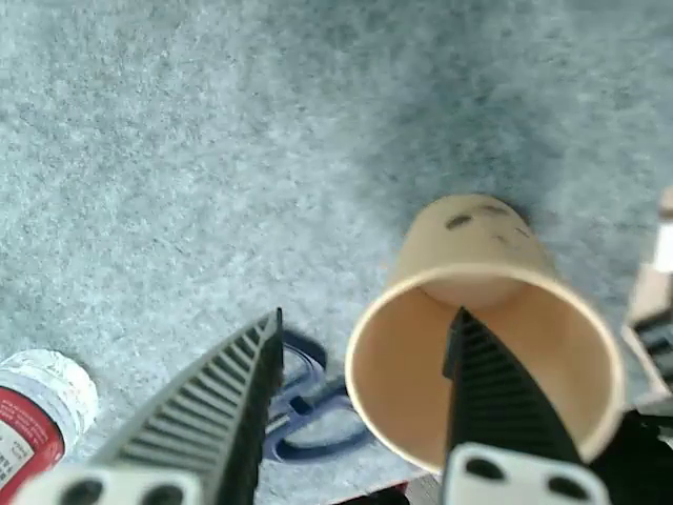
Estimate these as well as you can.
### What depth would a depth sensor at the camera report for point (483, 284)? No need to be exact. Reply in plain English.
That's 20 cm.

### Which is at a greater distance from the camera, the red-labelled jar at pixel (31, 416) or point (142, 105)? Reply in plain English.
The red-labelled jar at pixel (31, 416).

### How far off is point (121, 397) from whoever took this picture? No need to be exact. Reply in plain English.
29 cm, roughly.

### quick q: point (156, 119) under 9 cm from the cam?
Nope

### Checking: how far is point (621, 133) from my camera right now? No need to be exact. Reply in plain English.
It's roughly 18 cm from the lens.

### how far away is point (110, 231) from the camera in this shot
No need to be exact. Reply in plain English.
It's about 24 cm away.

### What's the distance to point (280, 130) from the camera position? No need to be exact. Reply in plain English.
Maybe 20 cm.

### Q: distance between point (121, 397) and the red-labelled jar at pixel (31, 416)? No need to be exact. Reply in plain English.
Close to 5 cm.

